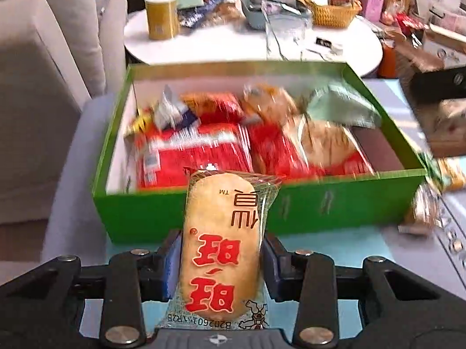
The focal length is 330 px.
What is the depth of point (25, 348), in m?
0.049
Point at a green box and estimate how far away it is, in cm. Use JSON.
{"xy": [140, 217], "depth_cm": 25.4}
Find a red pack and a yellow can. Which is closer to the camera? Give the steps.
Red pack: pixel (167, 157), depth: about 28.4 cm
Yellow can: pixel (163, 17), depth: about 79.1 cm
Comparison: 28.4 < 79.1
Closer: red pack
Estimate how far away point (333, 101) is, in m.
0.320
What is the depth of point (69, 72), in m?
0.437
